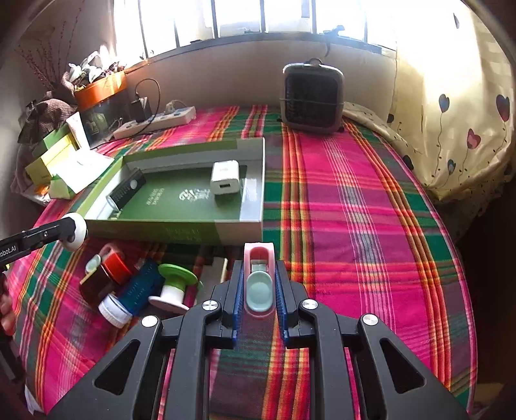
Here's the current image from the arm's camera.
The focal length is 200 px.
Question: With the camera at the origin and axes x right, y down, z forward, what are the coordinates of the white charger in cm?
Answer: (-3.6, -4.0, 22.0)

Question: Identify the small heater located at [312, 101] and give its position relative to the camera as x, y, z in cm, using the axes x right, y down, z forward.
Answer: (9.8, -20.3, 29.8)

